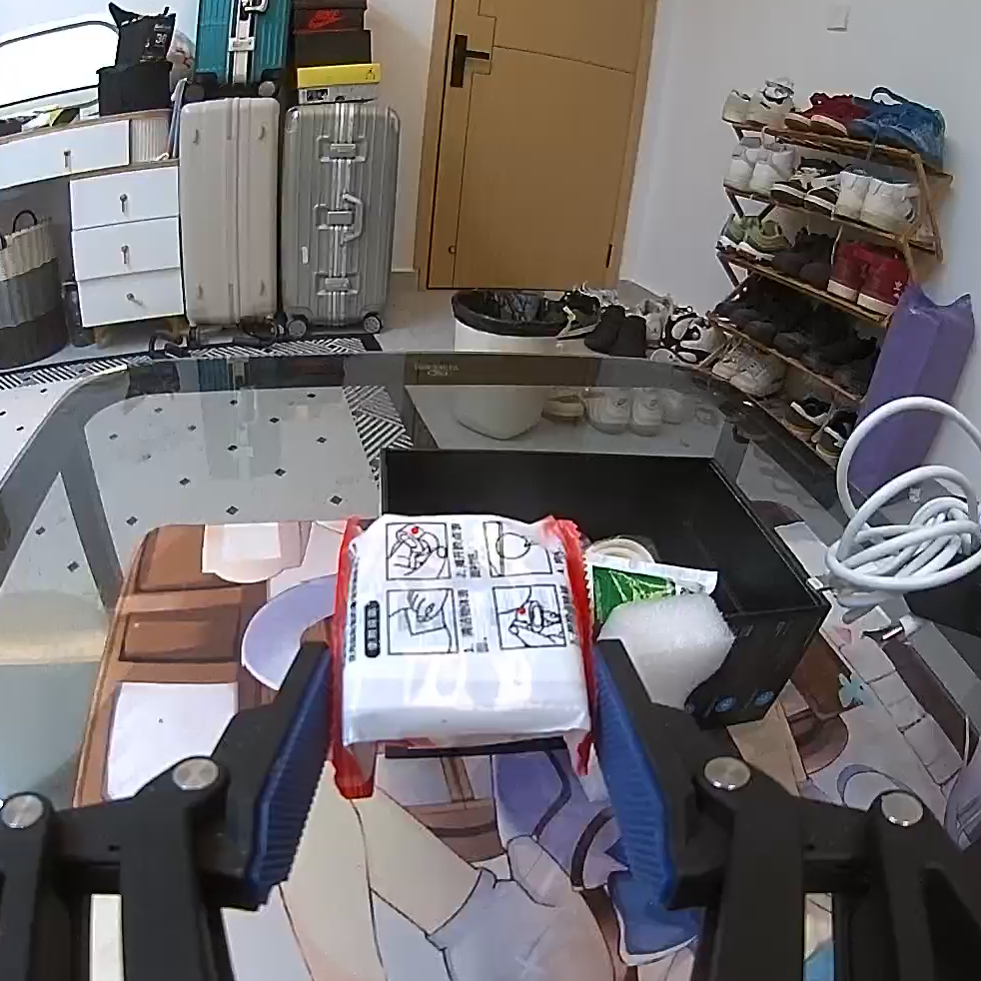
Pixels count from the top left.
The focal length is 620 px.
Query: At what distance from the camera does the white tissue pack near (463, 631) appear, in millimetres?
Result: 113
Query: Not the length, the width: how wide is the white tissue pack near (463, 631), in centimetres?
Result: 4.5
